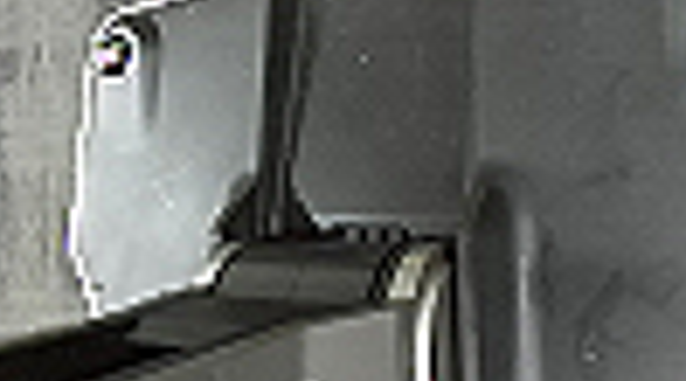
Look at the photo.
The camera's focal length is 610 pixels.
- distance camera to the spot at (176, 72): 57.2 centimetres
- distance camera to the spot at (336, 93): 52.8 centimetres
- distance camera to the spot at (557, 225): 40.5 centimetres
